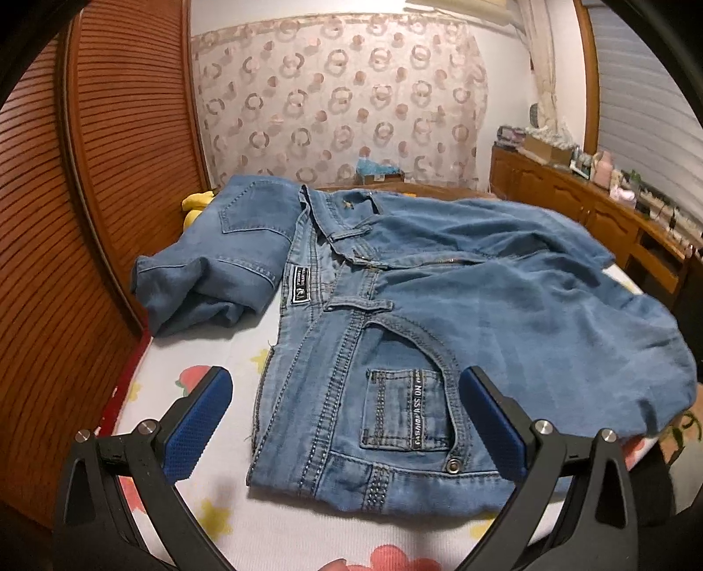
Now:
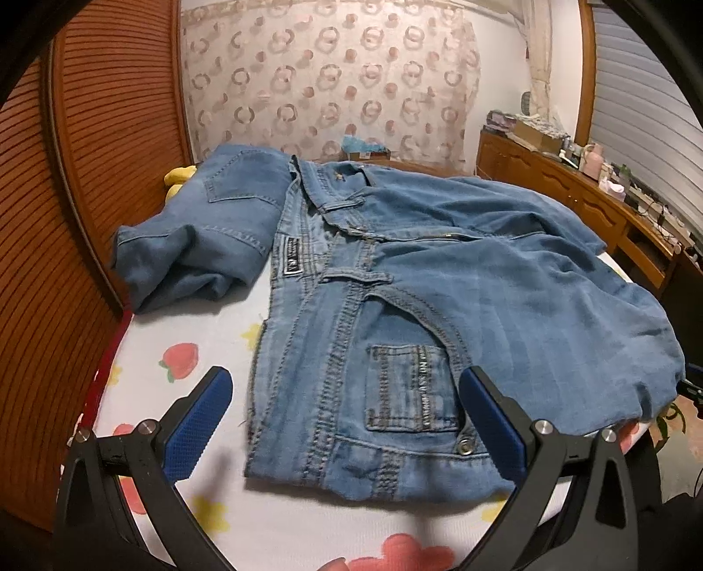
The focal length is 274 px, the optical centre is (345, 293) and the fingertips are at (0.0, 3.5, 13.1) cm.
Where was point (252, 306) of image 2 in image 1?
[262, 332]
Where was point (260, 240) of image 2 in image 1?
[270, 270]
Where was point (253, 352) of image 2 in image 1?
[261, 374]
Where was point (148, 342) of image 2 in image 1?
[166, 363]
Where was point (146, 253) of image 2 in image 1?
[164, 282]
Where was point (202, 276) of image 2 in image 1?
[216, 304]
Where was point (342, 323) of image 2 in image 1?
[343, 349]
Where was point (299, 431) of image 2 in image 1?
[297, 446]
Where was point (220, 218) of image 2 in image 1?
[233, 249]
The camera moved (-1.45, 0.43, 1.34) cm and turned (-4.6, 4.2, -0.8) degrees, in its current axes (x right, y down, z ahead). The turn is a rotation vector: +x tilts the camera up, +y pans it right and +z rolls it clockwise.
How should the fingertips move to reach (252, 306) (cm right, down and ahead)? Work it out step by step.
Match in image 1: (262, 332)
Lens distortion: small
With the camera's turn undone = (262, 332) rotated by (4.6, -4.2, 0.8) degrees = (240, 309)
Parallax in x = 240 - 252 = -12 px
Pixels from centre = 240 - 345 = -105 px
Depth = (focal length * move right - pixels from centre * move ahead) / parallax = (274 * (-1.45) - (-105) * 1.34) / (-12) = (-397.3 - (-140.7)) / (-12) = -256.6 / (-12) = 21.4 cm
Right of the camera: about -7.5 cm
Down from the camera: about 1.0 cm
Offset = (right, down, depth) - fingertips = (-7.5, 1.0, 21.4) - (0.0, 3.5, 13.1) = (-7.5, -2.5, 8.3) cm
Would the fingertips close on that exact spot? no
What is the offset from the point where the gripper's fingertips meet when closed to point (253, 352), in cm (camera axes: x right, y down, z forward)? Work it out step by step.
Match in image 1: (261, 374)
Lens distortion: small
With the camera's turn undone = (261, 374) rotated by (4.6, -4.2, 0.8) degrees = (239, 351)
Parallax in x = 239 - 253 = -14 px
Pixels from centre = 239 - 345 = -106 px
Depth = (focal length * move right - pixels from centre * move ahead) / parallax = (274 * (-1.45) - (-106) * 1.34) / (-14) = (-397.3 - (-142.04)) / (-14) = -255.26 / (-14) = 18.2 cm
Right of the camera: about -6.5 cm
Down from the camera: about 4.1 cm
Offset = (right, down, depth) - fingertips = (-6.5, 4.1, 18.2) - (0.0, 3.5, 13.1) = (-6.5, 0.6, 5.1) cm
Would the fingertips close on that exact spot? no
